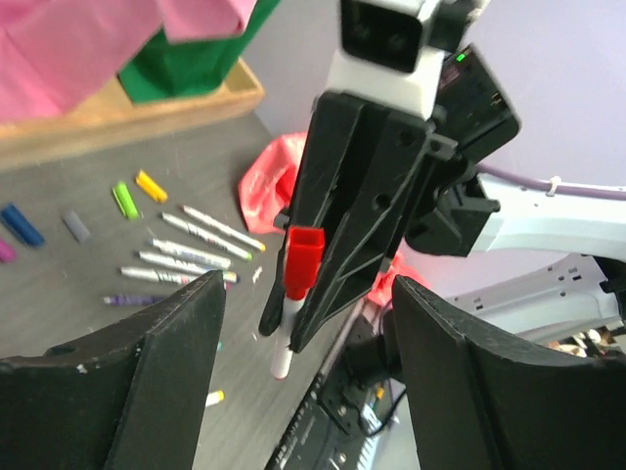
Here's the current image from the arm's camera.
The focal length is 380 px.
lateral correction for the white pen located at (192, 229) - left: 6 inches
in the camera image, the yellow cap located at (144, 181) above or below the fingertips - above
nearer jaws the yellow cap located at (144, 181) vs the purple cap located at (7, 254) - the purple cap
